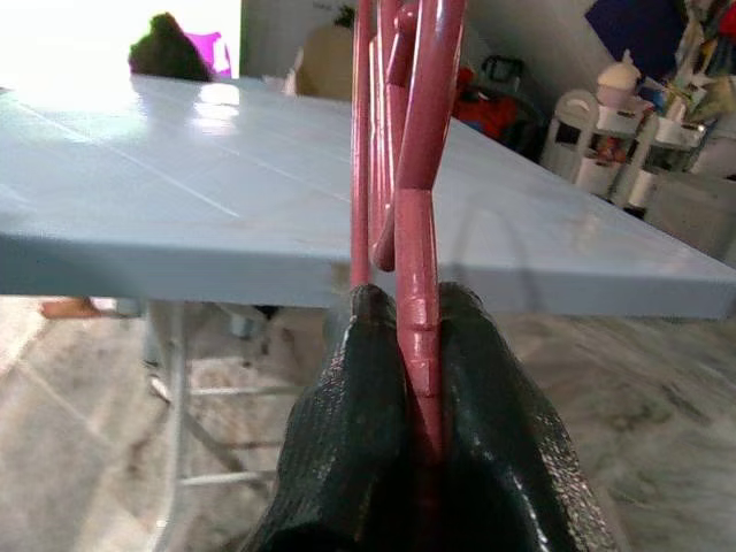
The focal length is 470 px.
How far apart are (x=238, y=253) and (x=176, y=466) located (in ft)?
1.941

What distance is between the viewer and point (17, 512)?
81.1 cm

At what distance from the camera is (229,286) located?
30.1 centimetres

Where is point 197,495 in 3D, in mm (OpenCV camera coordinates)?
(-321, 429, 877)

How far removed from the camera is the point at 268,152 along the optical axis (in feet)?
1.621

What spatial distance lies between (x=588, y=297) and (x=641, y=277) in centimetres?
4.9

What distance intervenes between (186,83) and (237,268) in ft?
2.264

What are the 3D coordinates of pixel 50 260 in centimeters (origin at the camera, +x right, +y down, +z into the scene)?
(-18.4, -0.5, 26.9)

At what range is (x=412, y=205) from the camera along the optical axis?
7.8 centimetres

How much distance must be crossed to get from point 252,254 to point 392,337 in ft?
0.794

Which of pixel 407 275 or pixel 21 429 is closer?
pixel 407 275

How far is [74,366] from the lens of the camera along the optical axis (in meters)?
1.110

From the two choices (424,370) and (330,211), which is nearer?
(424,370)

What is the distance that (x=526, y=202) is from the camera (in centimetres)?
49.8

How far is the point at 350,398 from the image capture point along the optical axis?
0.058m

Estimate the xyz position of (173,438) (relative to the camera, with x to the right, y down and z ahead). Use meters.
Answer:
(-0.307, 0.269, 0.734)

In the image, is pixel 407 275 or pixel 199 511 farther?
pixel 199 511

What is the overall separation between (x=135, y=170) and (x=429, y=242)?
363 mm

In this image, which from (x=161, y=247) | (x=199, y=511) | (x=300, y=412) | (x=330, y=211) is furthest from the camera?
(x=199, y=511)

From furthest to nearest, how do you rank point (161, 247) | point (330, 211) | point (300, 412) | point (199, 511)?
point (199, 511) → point (330, 211) → point (161, 247) → point (300, 412)

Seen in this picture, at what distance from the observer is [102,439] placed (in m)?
0.950

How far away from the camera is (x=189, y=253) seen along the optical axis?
0.288 meters

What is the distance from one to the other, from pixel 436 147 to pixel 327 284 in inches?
9.66
